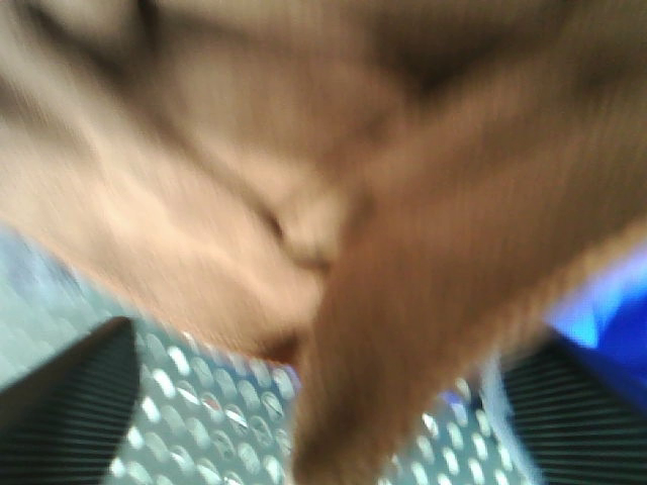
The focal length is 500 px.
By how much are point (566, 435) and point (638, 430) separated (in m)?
0.022

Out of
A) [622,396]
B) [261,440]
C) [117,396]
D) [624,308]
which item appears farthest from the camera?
[261,440]

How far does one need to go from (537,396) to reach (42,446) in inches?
3.66

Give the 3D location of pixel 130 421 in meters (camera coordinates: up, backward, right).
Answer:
(-0.046, -0.115, -0.043)

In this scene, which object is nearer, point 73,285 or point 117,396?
point 117,396

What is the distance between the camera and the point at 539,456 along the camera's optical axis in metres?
0.105

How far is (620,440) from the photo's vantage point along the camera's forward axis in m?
0.079

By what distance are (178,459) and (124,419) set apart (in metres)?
0.088

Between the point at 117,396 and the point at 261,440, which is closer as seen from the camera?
the point at 117,396

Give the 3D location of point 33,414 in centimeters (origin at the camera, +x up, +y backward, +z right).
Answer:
(-3.0, -7.8, -4.4)

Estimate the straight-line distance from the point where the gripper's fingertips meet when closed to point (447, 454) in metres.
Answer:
0.117

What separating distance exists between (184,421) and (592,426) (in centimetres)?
14.9

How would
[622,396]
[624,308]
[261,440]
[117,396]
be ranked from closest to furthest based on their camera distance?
[622,396] < [117,396] < [624,308] < [261,440]

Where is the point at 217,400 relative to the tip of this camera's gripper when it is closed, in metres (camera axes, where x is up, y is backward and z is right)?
(-0.039, -0.075, -0.040)

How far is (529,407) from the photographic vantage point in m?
0.109

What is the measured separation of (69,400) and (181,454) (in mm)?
113

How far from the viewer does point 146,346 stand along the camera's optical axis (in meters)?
0.203

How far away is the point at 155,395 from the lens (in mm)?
192

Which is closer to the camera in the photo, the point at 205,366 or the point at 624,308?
the point at 624,308

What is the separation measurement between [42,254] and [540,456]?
0.655 ft

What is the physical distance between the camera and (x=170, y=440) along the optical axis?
18.8 cm

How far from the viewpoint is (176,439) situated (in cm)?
18.8

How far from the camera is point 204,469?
0.186m

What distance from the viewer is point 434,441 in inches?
8.12

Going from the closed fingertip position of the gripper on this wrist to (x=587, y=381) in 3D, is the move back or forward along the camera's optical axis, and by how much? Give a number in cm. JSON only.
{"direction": "back", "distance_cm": 3.2}

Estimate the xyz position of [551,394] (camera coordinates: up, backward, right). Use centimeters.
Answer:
(-3.4, -10.0, 4.5)

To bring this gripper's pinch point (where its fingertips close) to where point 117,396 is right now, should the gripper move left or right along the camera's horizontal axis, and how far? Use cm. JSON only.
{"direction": "left", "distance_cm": 4.3}
